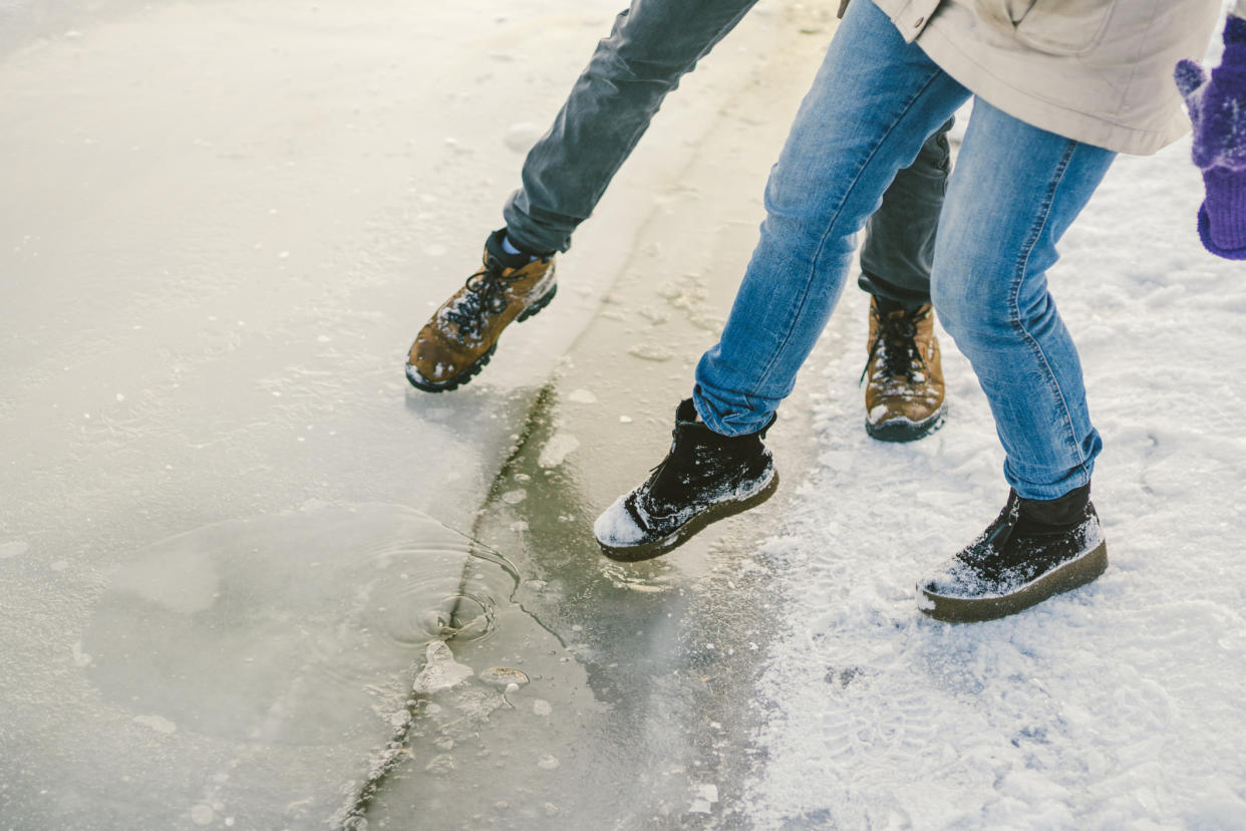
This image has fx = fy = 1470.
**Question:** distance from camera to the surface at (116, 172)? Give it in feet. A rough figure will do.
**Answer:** ~9 feet.

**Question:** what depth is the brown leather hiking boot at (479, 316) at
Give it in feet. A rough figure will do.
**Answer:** ~7 feet.

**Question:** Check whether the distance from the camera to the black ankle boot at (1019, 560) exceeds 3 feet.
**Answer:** Yes.

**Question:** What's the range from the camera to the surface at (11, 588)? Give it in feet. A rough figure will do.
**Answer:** ~6 feet.

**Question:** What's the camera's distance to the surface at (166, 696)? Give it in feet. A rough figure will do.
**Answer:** ~6 feet.

